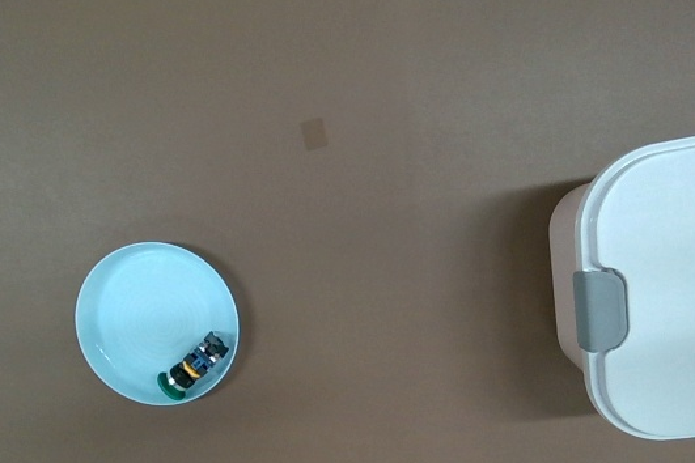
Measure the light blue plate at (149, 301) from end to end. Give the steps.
True size ≈ 18.4 cm
Endpoints: (157, 242), (157, 404)
Size in pixels = 404 − 242 = 162 px
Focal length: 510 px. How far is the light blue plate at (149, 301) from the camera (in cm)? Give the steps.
Distance = focal length × true size / size in pixels = 510 × 18.4 / 162 = 57.9 cm
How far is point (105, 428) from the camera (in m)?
0.605
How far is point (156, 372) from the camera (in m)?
0.585
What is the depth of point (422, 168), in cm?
52.9
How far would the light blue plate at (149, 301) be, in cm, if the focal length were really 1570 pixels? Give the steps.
Distance = focal length × true size / size in pixels = 1570 × 18.4 / 162 = 178.3 cm
